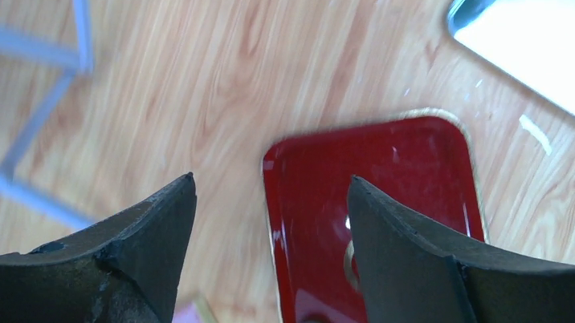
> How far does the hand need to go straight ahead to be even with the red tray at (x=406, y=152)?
About 9.2 centimeters along the axis.
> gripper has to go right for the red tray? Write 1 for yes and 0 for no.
1
